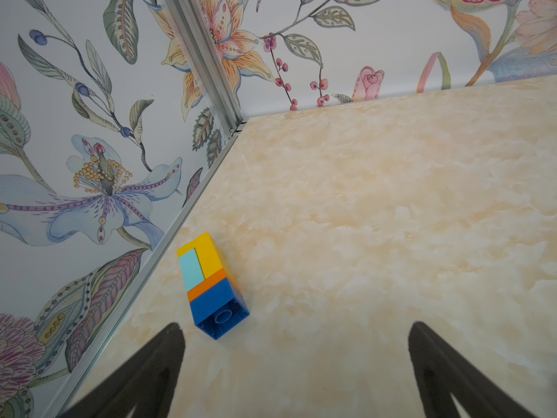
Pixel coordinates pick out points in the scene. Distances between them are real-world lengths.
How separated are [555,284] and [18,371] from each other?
0.442m

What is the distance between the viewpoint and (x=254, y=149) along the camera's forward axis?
14.74 inches

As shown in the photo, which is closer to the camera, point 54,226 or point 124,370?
point 124,370

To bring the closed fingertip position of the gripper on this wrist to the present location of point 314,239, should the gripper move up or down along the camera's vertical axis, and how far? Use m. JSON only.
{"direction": "up", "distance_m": 0.021}

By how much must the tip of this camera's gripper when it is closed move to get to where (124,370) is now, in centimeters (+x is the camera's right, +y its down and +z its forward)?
(-5.4, -0.3, -2.1)

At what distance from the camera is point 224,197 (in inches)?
12.37

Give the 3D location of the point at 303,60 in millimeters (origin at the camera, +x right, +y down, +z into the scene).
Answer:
(45, -242, 400)

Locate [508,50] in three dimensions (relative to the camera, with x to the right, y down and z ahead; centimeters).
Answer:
(33.3, -21.4, 30.7)

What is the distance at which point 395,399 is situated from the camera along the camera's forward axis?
13.5 cm

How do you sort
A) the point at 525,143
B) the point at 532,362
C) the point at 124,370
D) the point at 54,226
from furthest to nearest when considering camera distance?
the point at 54,226, the point at 525,143, the point at 532,362, the point at 124,370

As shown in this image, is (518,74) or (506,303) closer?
(506,303)

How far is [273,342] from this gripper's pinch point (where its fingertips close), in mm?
94

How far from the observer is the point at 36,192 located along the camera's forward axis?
25.2 cm

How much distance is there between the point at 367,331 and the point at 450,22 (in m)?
0.402

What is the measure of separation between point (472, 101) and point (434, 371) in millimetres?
353

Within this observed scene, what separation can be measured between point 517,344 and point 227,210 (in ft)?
0.897

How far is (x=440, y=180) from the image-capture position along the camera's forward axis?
22.5cm

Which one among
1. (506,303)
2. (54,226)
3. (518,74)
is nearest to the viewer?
(506,303)

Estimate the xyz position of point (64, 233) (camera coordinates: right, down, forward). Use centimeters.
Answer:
(-22.6, 2.5, 27.0)

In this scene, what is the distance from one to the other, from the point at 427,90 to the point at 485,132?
6.46 inches

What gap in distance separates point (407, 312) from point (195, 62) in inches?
18.85

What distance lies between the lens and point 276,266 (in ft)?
0.722

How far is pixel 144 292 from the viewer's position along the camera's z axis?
0.247 meters

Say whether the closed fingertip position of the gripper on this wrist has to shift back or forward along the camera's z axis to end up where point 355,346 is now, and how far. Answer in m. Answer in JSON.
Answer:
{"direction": "forward", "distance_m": 0.063}

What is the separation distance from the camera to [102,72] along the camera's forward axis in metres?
0.309

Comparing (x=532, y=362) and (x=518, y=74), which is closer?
(x=532, y=362)

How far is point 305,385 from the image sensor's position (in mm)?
154
